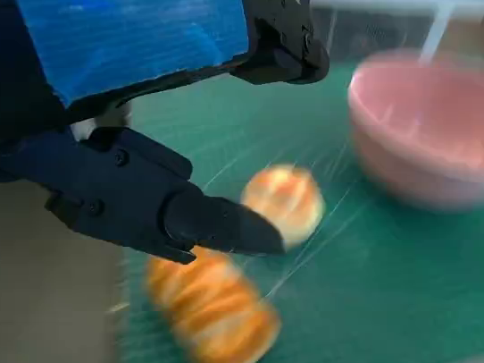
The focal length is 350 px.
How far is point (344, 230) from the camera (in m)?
0.344
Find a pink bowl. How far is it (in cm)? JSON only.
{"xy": [449, 133], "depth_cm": 41.2}
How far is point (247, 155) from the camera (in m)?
0.415
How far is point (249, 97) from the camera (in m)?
0.502
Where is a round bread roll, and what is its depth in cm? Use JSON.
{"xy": [282, 193], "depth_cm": 31.2}
